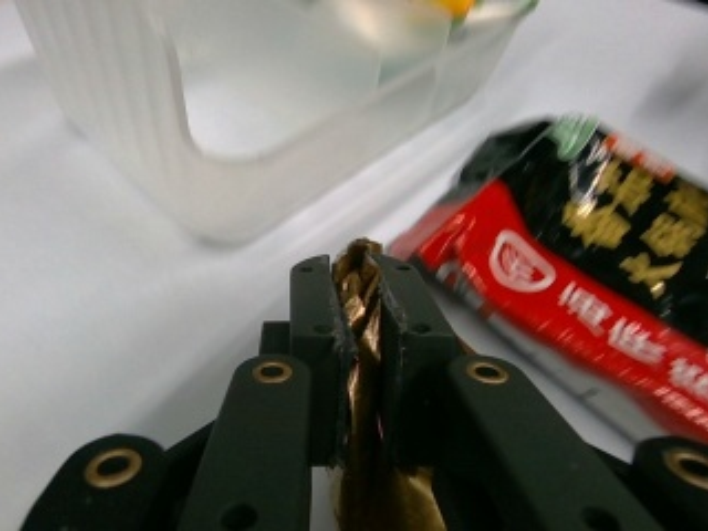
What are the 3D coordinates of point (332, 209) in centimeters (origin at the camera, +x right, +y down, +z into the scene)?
(-1.0, -2.6, 21.8)

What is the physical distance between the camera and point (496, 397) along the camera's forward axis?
6.7cm

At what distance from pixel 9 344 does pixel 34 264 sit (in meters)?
0.03

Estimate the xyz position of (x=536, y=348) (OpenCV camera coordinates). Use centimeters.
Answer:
(6.2, 2.9, 17.2)

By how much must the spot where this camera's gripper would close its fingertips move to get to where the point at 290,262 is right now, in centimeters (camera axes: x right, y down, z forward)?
(-2.4, -0.9, 8.1)

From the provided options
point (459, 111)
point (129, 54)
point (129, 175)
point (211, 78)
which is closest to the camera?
point (129, 54)

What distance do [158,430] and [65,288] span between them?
6.6cm

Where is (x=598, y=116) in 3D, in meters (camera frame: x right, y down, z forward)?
(0.152, -0.093, 0.314)

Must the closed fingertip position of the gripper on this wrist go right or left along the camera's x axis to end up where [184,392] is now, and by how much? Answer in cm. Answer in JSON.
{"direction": "left", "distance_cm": 5.4}

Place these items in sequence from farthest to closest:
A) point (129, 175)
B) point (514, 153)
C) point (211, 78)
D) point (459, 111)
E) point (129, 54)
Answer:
point (459, 111), point (211, 78), point (514, 153), point (129, 175), point (129, 54)

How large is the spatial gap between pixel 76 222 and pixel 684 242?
0.24m

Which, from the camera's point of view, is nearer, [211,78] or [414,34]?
[414,34]

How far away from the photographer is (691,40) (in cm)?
41.2

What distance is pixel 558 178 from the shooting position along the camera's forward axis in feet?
0.72

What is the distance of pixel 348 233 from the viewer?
211 mm

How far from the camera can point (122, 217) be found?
19.1 centimetres

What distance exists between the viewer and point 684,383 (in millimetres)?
163

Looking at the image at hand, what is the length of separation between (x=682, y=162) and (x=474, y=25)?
154mm

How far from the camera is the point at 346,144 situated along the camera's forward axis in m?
0.20

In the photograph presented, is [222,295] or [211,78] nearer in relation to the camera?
[222,295]

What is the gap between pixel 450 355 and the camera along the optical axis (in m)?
0.08

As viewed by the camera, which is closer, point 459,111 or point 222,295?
point 222,295

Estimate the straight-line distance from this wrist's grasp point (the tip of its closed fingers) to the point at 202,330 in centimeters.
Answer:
7.7

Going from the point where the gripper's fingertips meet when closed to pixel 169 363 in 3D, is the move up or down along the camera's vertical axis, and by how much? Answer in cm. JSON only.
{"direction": "down", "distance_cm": 2.6}

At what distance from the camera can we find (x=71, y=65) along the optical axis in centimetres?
16.8

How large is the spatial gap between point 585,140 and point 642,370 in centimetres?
11.8

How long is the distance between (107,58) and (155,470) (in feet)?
0.46
